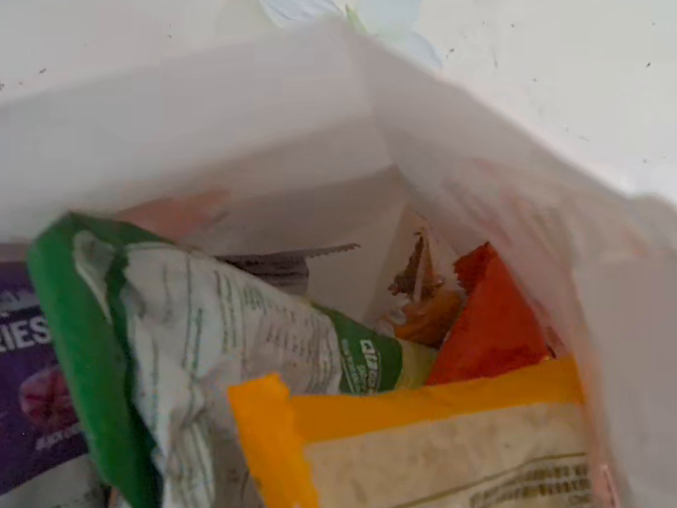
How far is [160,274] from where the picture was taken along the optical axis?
0.357ft

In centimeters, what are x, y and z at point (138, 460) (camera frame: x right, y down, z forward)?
(-3.0, 2.9, 9.6)

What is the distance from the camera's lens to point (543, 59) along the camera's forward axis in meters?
0.42

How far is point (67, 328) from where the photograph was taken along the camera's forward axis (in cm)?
9.1

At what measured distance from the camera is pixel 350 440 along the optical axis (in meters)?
0.08

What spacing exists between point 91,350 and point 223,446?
2.5 cm

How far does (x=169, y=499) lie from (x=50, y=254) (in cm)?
3.7

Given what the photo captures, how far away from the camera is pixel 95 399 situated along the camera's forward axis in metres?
0.09

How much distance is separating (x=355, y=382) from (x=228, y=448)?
1.70 inches

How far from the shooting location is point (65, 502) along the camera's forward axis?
125 millimetres

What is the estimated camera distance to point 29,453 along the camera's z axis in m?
0.12

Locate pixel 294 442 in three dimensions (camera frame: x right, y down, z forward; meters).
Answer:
(-0.006, 0.022, 0.079)

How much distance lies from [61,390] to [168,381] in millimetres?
39

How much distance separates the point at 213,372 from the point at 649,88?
1.368ft

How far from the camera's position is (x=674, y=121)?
0.43 meters

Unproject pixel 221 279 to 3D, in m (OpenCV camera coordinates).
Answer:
(-0.021, 0.005, 0.116)

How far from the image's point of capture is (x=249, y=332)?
117 mm
